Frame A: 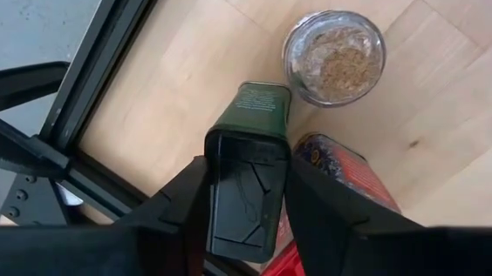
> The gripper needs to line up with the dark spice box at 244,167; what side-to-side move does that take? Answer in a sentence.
The lateral offset of the dark spice box at 244,167 from the gripper fingertips is 2 mm to the left.
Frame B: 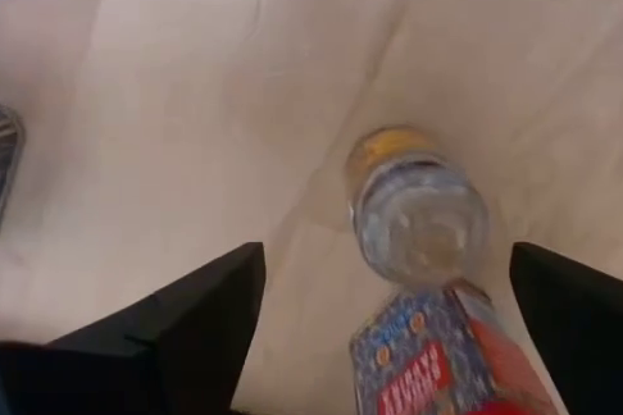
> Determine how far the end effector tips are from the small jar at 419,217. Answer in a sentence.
Measured from the fingertips, the small jar at 419,217 is 19 mm away.
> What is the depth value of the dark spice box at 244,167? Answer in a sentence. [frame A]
The camera sees the dark spice box at 244,167 at a depth of 100 mm.
